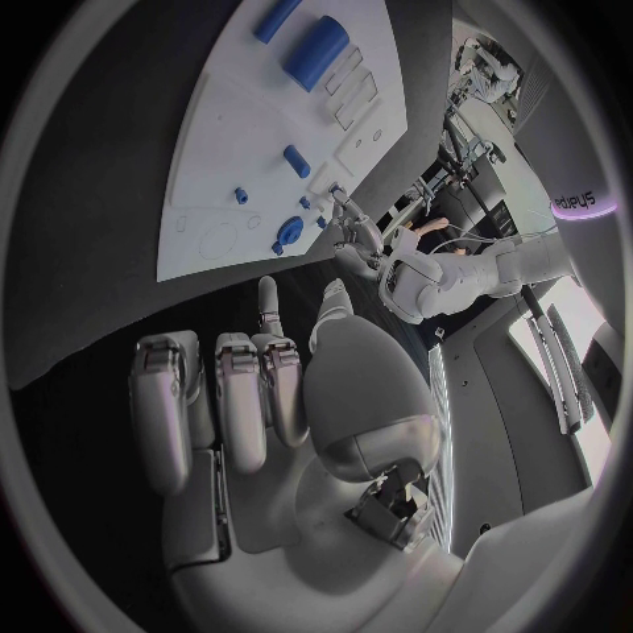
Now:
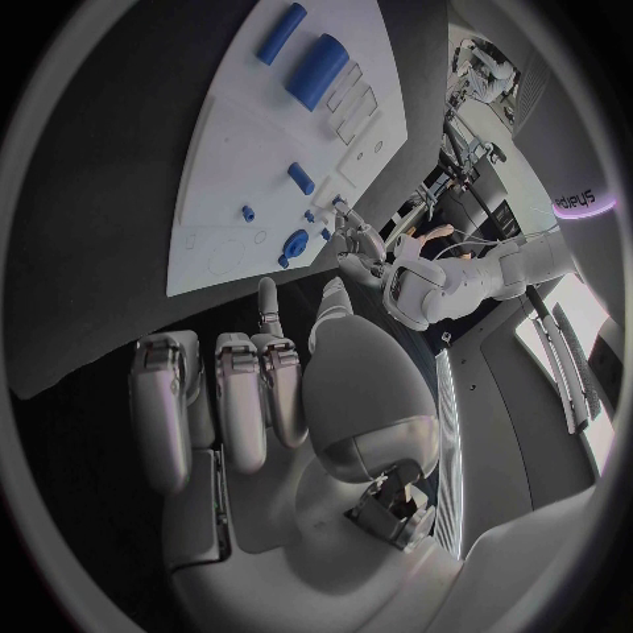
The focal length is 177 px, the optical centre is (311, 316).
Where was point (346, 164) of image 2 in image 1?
[343, 150]
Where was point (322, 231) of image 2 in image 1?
[318, 219]
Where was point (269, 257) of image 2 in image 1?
[263, 244]
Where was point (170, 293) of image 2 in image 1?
[161, 278]
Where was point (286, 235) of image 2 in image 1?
[281, 221]
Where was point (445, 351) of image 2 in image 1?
[438, 346]
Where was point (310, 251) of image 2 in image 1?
[305, 239]
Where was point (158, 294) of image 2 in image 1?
[149, 279]
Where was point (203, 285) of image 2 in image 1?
[195, 270]
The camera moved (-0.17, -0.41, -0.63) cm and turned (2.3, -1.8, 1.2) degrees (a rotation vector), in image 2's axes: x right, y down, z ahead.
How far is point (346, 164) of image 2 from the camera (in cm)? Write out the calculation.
In image 1: (343, 150)
Lens distortion: too large to triangulate
Depth by eye ≈ 25.7 cm
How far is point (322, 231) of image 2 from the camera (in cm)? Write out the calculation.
In image 1: (318, 219)
Lens distortion: too large to triangulate
Depth by eye ≈ 40.7 cm
